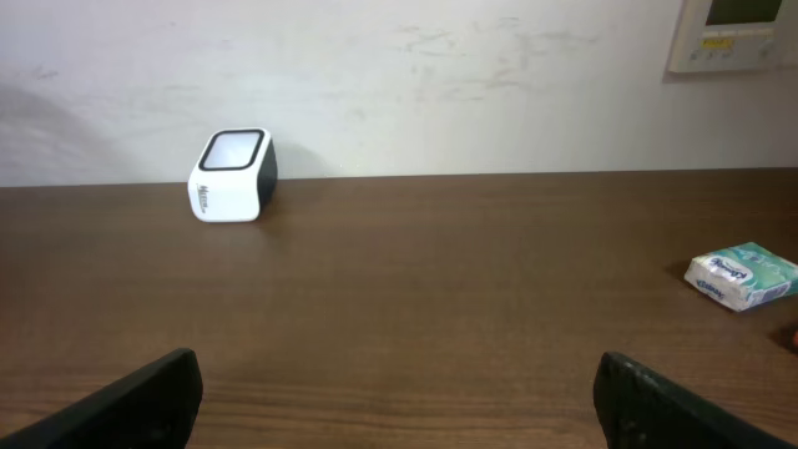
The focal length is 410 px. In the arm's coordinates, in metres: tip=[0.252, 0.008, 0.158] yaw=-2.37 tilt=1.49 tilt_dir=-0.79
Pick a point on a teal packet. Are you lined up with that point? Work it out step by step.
Teal packet: at (741, 275)
Spot straight below the gripper: below the picture
Error right in the picture ≈ 0.286 m
Error up in the picture ≈ 0.213 m
Picture right, in the arm's axes = (cos(yaw), sin(yaw)) = (cos(-2.37), sin(-2.37)) = (-0.717, -0.697)
Picture up, in the arm's axes = (-sin(yaw), cos(yaw)) = (0.697, -0.717)
Move = error right × picture right + error up × picture up = 0.286 × (-0.717, -0.697) + 0.213 × (0.697, -0.717) = (-0.057, -0.352) m
Target = tip + move = (0.252, 0.008) + (-0.057, -0.352) = (0.195, -0.344) m
Distance to move = √((-0.057)² + (-0.352)²) = 0.357 m
Lined up (within 0.02 m)? 0.357 ≥ 0.02, so no
